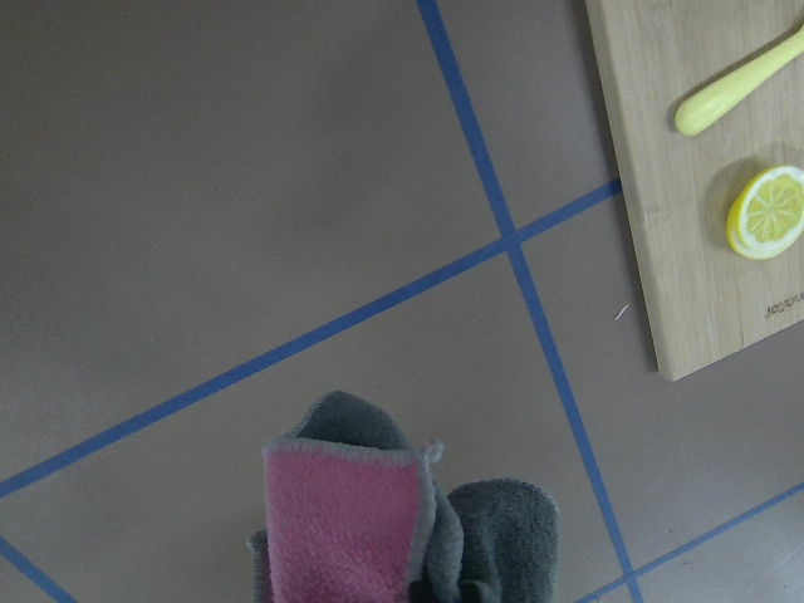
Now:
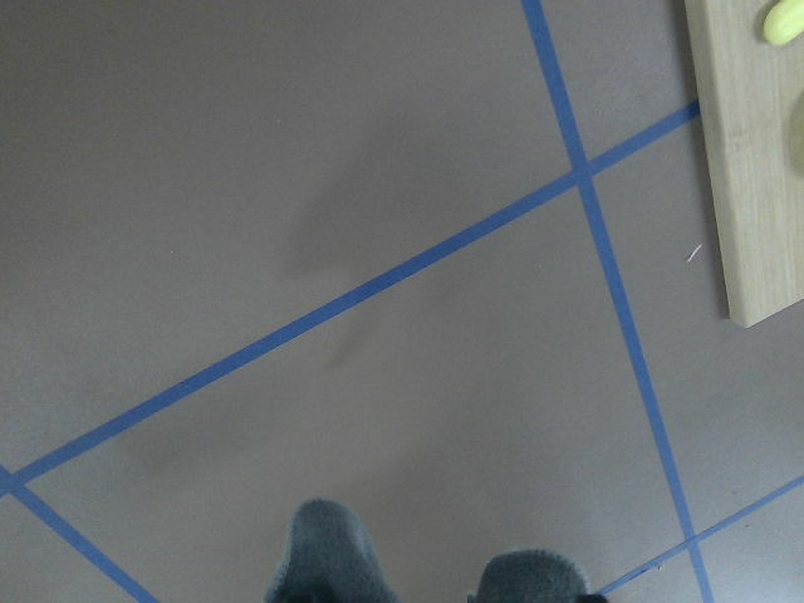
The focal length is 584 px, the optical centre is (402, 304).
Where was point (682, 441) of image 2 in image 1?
[617, 483]
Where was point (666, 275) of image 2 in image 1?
[595, 332]
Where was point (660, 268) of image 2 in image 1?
[588, 325]
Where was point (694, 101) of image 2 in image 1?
[615, 179]
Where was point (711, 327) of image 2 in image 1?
[641, 379]
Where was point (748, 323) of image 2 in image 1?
[674, 377]
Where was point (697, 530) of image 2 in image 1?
[635, 566]
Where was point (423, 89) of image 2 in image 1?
[361, 167]
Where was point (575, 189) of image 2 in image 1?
[505, 254]
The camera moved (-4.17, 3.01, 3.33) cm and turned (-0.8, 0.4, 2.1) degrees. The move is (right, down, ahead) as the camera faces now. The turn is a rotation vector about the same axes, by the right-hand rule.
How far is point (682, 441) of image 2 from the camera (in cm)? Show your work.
In image 1: (617, 483)
Lens distortion: small
With the camera's turn undone = (617, 483) rotated by (0.8, -0.4, -2.1) degrees = (618, 466)
Disparity in x = 618 − 682 = -64 px
Pixels from centre = 618 − 402 = 216 px
Depth = (focal length × move right − pixels from centre × move ahead) / disparity = (584 × (-4.17) − 216 × 3.33) / (-64) = (-2435.28 − 719.28) / (-64) = -3154.56 / (-64) = 49.3 cm
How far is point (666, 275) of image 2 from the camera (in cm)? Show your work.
In image 1: (595, 332)
Lens distortion: small
With the camera's turn undone = (595, 332) rotated by (0.8, -0.4, -2.1) degrees = (591, 317)
Disparity in x = 591 − 666 = -75 px
Pixels from centre = 591 − 402 = 189 px
Depth = (focal length × move right − pixels from centre × move ahead) / disparity = (584 × (-4.17) − 189 × 3.33) / (-75) = (-2435.28 − 629.37) / (-75) = -3064.65 / (-75) = 40.9 cm
